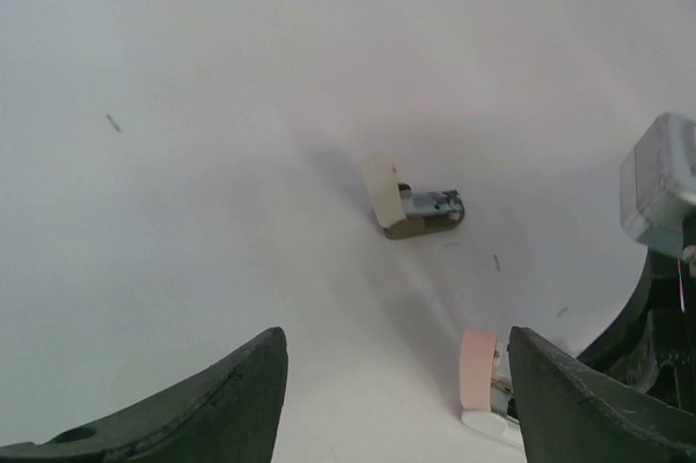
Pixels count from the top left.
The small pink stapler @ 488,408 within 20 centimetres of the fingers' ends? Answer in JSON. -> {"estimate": true}
